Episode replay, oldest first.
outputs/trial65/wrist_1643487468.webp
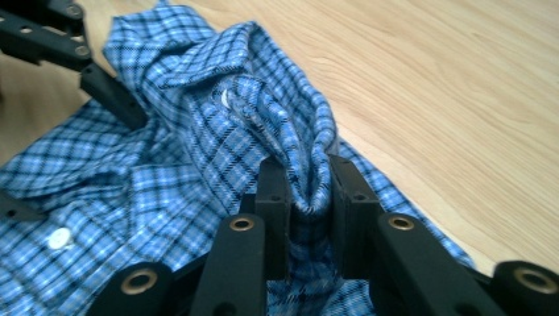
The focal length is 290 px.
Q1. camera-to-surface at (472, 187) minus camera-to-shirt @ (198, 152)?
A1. Depth-wise, the surface at (472, 187) exceeds the shirt @ (198, 152) by 0.051 metres.

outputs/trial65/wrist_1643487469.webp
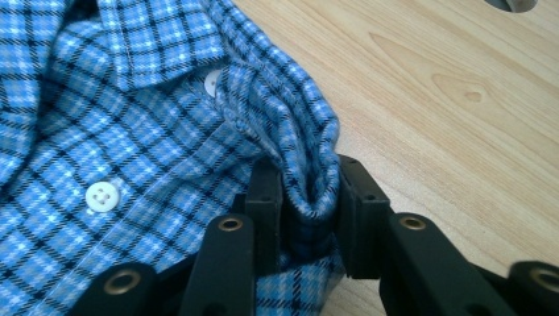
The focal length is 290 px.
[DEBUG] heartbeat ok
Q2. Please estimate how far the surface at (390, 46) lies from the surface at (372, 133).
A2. Straight-line distance, the surface at (390, 46) to the surface at (372, 133): 0.057 metres.

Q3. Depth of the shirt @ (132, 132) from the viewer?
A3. Along the camera's viewing axis, the shirt @ (132, 132) is 0.097 metres out.

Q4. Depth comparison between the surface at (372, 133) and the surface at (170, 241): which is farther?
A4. Between the surface at (372, 133) and the surface at (170, 241), the object deeper in the scene is the surface at (372, 133).

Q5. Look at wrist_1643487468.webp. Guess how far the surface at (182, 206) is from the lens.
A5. The distance from the camera to the surface at (182, 206) is 0.136 metres.

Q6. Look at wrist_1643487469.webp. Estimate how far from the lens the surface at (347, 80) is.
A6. Relative to the camera, the surface at (347, 80) sits at a depth of 0.146 metres.

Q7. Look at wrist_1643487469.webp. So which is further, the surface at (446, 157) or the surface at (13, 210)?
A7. In terms of distance to the camera, between the surface at (446, 157) and the surface at (13, 210) the larger belongs to the surface at (446, 157).

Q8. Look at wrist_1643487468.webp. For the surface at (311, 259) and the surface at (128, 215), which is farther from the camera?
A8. As for the surface at (311, 259) and the surface at (128, 215), the farther away is the surface at (128, 215).

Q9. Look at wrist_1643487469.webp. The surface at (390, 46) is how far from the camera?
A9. Relative to the camera, the surface at (390, 46) sits at a depth of 0.158 metres.

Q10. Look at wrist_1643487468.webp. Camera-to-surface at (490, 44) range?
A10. The distance from the camera to the surface at (490, 44) is 0.251 metres.

